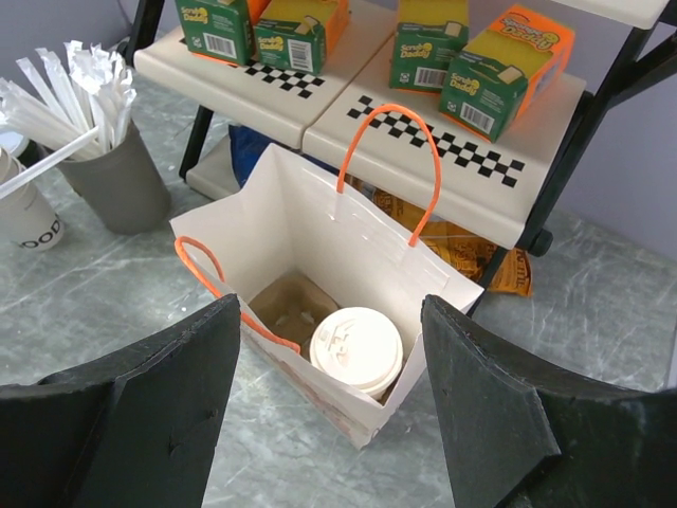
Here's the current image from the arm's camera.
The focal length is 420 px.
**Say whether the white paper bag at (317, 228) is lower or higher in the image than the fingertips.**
higher

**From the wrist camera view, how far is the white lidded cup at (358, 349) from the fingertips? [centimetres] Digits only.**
25.9

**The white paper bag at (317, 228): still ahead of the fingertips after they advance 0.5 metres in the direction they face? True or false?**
false

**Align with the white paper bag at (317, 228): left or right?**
left

